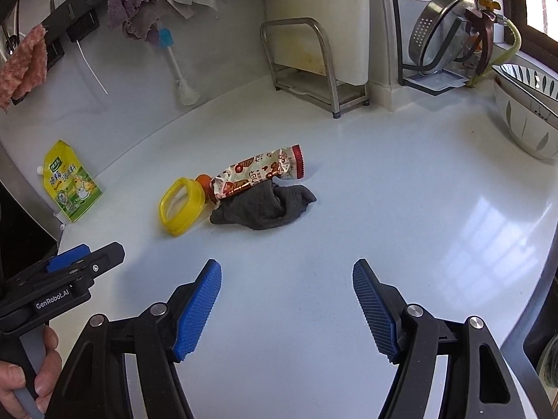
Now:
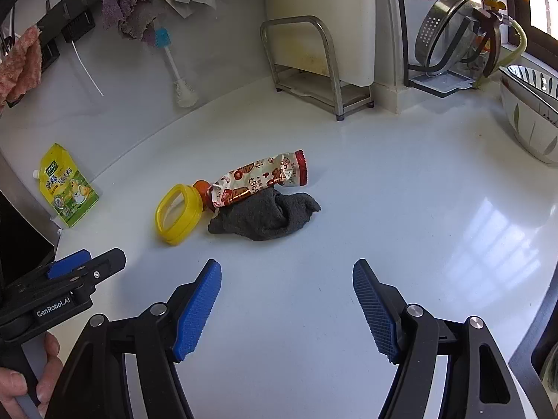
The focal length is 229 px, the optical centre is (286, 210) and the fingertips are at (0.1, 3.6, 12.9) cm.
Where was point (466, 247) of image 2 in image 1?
[463, 244]
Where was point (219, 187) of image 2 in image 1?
[221, 180]
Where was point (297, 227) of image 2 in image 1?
[294, 216]
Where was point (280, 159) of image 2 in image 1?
[278, 153]
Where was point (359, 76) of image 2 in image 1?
[354, 75]
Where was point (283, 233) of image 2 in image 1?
[281, 222]
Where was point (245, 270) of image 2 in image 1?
[246, 261]
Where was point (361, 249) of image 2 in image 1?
[357, 239]
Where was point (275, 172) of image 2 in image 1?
[274, 166]
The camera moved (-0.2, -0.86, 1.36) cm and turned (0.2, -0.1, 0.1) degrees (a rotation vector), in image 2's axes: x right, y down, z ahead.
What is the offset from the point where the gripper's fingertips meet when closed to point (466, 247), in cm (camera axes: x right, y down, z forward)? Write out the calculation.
Same point in image 1: (463, 244)
Lens distortion: too large to triangulate
Depth ≈ 16.5 cm
Right of the camera ≈ 17.0 cm
Down from the camera ≈ 3.5 cm
Offset = (right, down, depth) - fingertips = (17.0, 3.5, 16.5) - (0.1, 3.6, 12.9) = (16.9, -0.1, 3.6) cm
Between the fingers? no
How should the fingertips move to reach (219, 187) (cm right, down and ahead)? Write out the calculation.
Same point in image 1: (221, 180)
Lens distortion: small
Without the rotation = (221, 180) rotated by (-0.2, 0.1, -0.1) degrees = (221, 181)
Shift in y = 181 - 187 = -6 px, too small to triangulate
Depth ≈ 23.1 cm
Right of the camera ≈ -7.0 cm
Down from the camera ≈ -2.4 cm
Offset = (right, down, depth) - fingertips = (-7.0, -2.4, 23.1) - (0.1, 3.6, 12.9) = (-7.1, -6.0, 10.2) cm
Between the fingers? no
